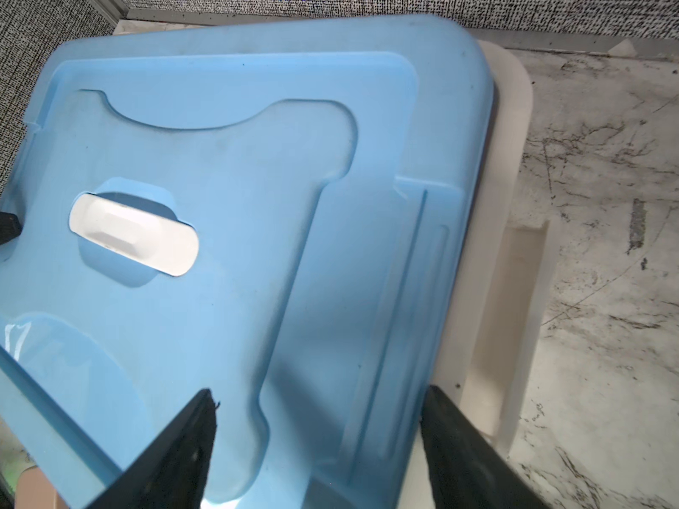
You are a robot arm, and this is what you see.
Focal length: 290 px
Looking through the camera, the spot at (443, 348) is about ten centimetres away.
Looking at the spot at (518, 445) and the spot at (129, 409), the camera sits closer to the spot at (129, 409).
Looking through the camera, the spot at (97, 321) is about fifteen centimetres away.
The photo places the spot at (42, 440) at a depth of thirteen centimetres.
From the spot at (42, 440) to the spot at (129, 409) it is five centimetres.
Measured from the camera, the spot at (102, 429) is thirteen centimetres away.
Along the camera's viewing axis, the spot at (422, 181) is ten centimetres out.
